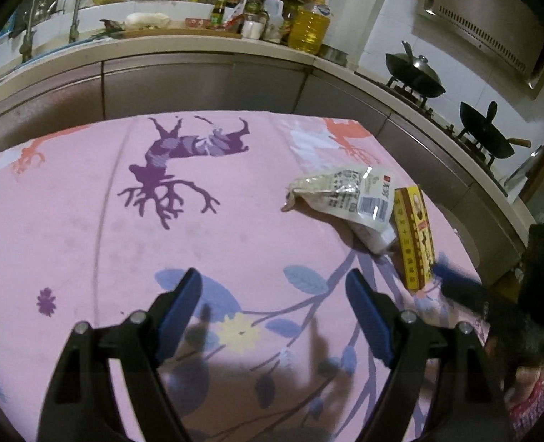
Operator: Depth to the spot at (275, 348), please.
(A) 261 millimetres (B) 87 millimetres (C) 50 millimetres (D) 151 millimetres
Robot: D
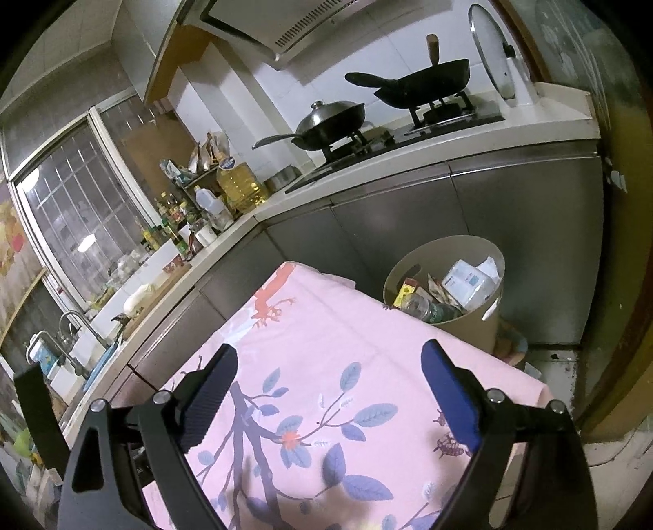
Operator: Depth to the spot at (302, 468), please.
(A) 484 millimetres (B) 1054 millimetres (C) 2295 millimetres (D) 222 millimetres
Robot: D
